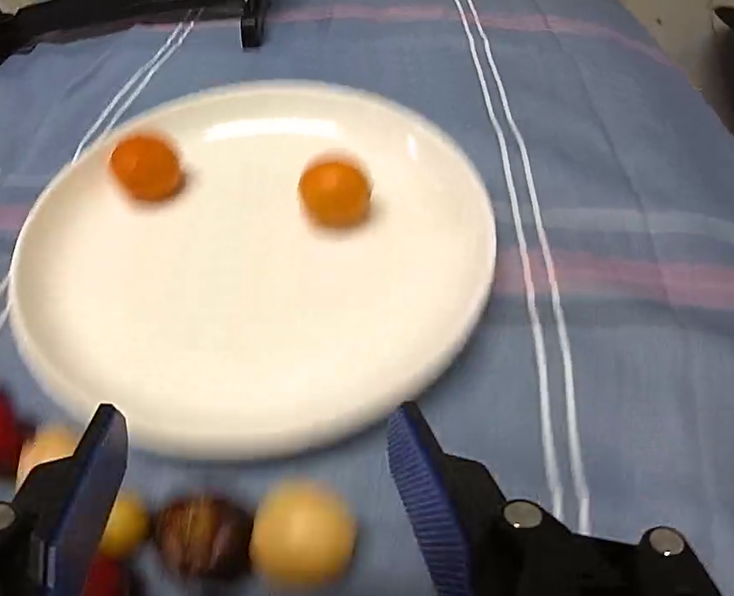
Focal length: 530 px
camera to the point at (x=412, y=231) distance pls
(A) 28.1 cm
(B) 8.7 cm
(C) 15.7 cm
(A)

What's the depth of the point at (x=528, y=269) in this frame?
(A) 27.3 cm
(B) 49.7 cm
(A)

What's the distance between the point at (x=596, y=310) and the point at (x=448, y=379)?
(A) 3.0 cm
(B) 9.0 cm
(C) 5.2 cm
(B)

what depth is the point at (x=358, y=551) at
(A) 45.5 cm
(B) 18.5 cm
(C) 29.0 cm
(B)

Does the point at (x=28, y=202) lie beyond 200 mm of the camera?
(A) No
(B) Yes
(B)

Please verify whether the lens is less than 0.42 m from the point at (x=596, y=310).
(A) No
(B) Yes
(B)

